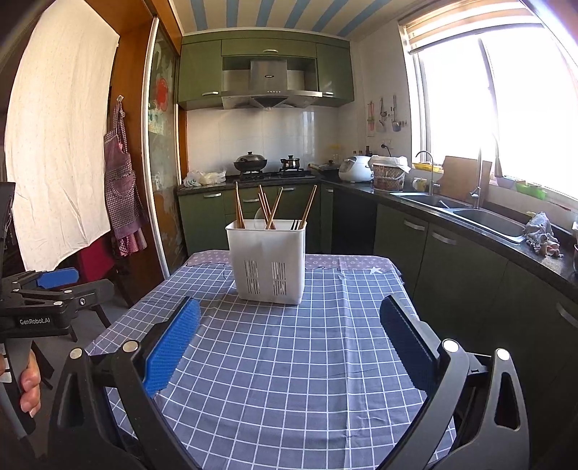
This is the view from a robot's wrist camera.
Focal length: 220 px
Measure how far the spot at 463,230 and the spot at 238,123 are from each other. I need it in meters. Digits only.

2.245

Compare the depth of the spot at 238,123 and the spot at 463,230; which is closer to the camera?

spot at 463,230

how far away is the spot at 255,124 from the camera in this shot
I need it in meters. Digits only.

2.166

